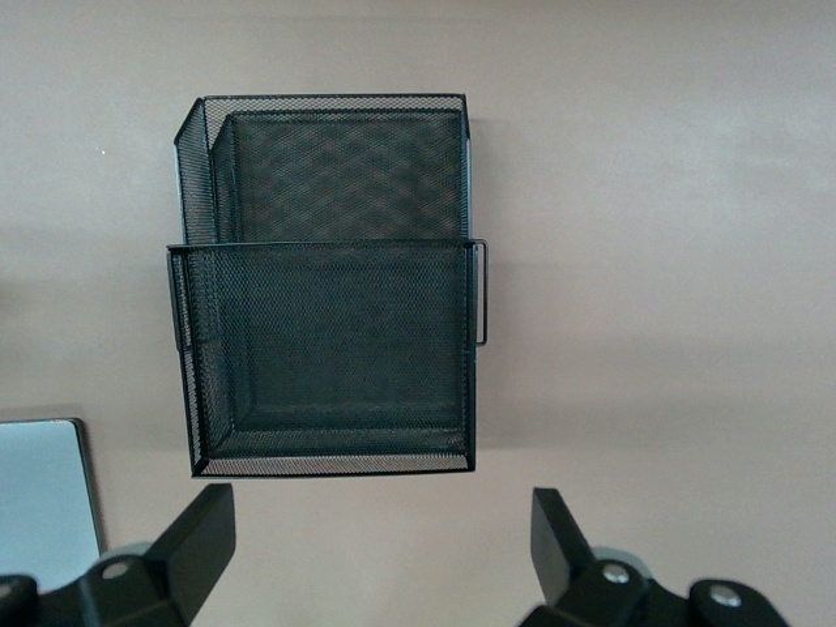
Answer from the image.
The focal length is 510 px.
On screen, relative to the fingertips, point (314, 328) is higher.
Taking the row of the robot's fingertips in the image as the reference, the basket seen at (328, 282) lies above it.
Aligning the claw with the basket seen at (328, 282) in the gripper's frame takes 0.085 metres to the left and 0.050 metres up.
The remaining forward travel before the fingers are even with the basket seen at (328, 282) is 0.389 metres.
